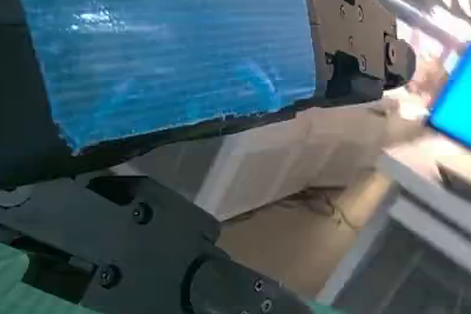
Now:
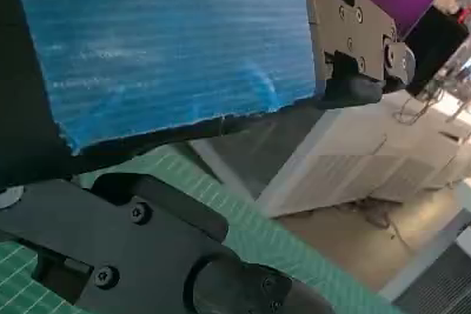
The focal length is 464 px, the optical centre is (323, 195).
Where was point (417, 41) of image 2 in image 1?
hidden
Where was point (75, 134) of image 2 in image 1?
on the gripper
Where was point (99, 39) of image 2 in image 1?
on the gripper
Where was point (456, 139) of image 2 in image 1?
[383, 114]
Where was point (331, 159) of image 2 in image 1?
[259, 155]
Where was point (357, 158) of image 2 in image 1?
[287, 149]
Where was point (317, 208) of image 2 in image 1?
[257, 208]
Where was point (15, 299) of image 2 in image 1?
out of view
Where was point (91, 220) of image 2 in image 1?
on the gripper
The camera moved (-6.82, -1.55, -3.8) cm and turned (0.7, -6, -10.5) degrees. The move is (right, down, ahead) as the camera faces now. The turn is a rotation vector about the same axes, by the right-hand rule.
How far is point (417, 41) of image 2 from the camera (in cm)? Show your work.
In image 1: hidden, so can't triangulate
Depth: about 212.7 cm
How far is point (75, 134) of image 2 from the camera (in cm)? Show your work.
In image 1: it moves with the camera, so can't triangulate
Depth: about 5.2 cm
